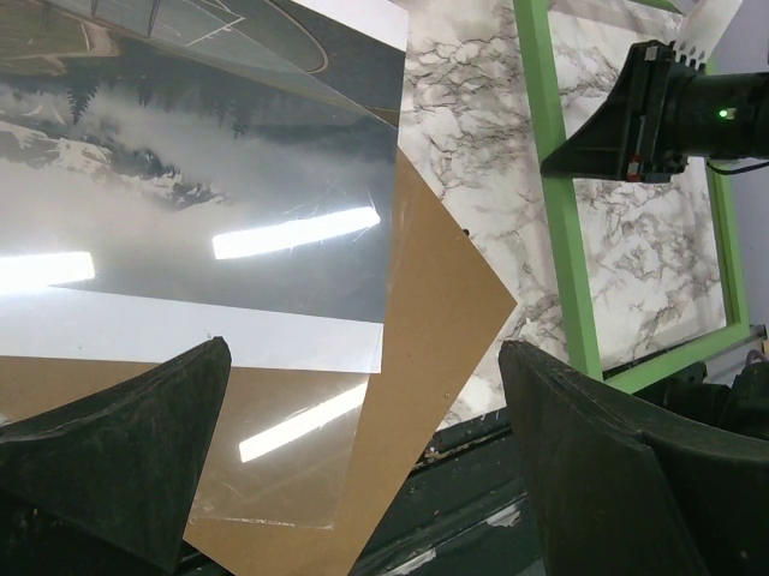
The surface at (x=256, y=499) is 0.0 cm above the table.
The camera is 30.4 cm above the table.
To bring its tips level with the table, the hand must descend 17.6 cm.
